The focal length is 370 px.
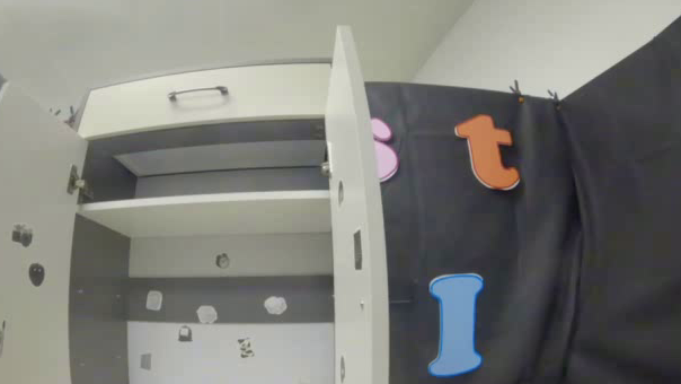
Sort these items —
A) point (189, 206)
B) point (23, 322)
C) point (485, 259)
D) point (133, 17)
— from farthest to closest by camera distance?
point (133, 17)
point (485, 259)
point (189, 206)
point (23, 322)

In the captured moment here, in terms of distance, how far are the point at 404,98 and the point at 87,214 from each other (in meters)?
0.64

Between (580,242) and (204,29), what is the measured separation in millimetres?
1763

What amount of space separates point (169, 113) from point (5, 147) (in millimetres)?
271

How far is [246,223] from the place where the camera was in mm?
519

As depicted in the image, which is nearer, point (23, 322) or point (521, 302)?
point (23, 322)

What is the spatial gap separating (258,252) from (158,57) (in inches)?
63.99

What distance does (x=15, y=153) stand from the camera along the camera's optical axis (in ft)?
0.92

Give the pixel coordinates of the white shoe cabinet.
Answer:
(206, 94)

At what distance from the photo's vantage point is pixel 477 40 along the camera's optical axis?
1.42 m

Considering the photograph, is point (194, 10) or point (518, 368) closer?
point (518, 368)

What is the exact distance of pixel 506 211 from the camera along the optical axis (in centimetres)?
65.2

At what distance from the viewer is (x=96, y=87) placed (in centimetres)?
53.9

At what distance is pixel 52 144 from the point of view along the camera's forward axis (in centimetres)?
35.4

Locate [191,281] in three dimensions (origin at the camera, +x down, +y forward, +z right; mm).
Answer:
(160, 530, -241)

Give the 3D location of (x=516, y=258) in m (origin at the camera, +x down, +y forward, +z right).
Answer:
(0.120, 0.613, 0.336)

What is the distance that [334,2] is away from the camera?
1522 mm

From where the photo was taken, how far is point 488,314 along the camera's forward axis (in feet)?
1.87
